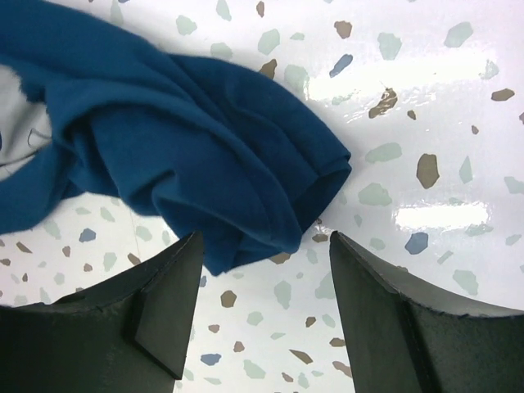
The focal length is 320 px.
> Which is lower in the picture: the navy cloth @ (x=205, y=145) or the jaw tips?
The jaw tips are lower in the picture.
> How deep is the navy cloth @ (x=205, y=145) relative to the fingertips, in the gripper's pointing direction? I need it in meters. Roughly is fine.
Something like 0.05 meters.
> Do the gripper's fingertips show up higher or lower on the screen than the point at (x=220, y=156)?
The gripper's fingertips are lower in the camera image.
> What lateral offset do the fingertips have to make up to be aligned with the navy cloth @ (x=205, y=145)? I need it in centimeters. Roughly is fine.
Probably 3 centimeters left.
